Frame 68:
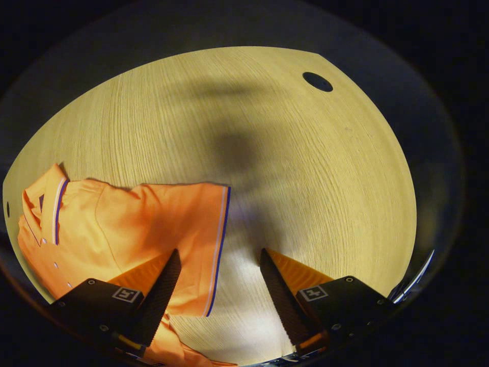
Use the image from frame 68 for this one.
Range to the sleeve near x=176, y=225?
12.1 centimetres
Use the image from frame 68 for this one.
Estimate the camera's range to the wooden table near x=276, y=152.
13.9 centimetres
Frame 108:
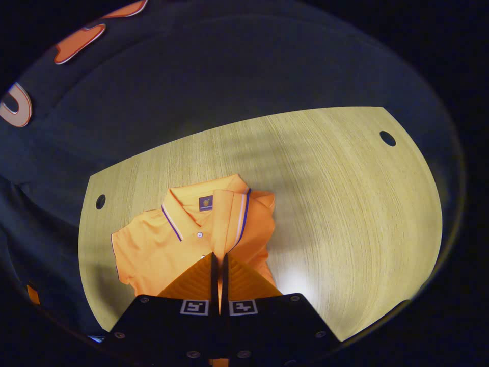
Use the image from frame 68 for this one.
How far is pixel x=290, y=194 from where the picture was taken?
13.4 centimetres
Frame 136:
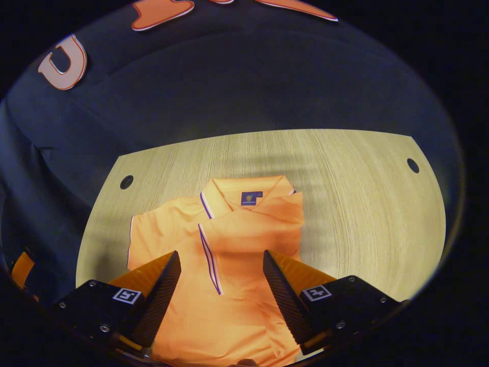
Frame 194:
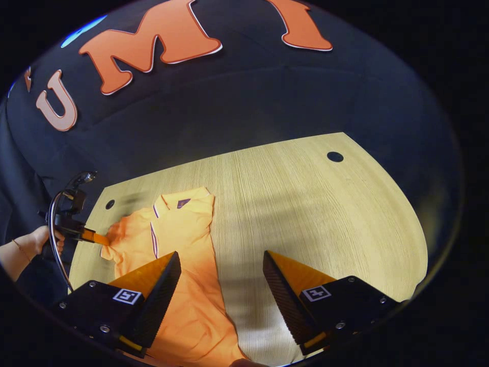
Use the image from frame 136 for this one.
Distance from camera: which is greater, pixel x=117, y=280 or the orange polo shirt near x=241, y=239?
the orange polo shirt near x=241, y=239
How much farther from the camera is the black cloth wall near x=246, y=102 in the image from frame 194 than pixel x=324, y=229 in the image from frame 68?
26.8 centimetres
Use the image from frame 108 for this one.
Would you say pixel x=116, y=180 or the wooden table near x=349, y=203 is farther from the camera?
pixel x=116, y=180
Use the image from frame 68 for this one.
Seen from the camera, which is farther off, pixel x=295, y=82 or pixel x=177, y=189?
pixel x=295, y=82
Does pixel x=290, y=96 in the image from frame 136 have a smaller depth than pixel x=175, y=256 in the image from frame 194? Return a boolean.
false
